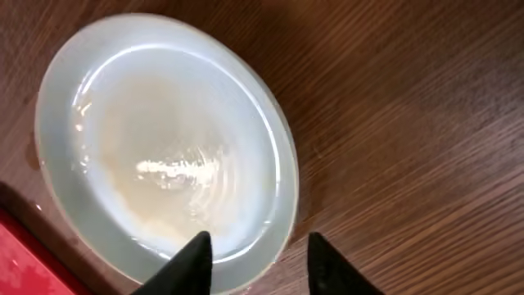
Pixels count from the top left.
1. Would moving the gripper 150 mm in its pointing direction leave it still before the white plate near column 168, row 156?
no
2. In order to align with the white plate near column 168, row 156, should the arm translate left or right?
left
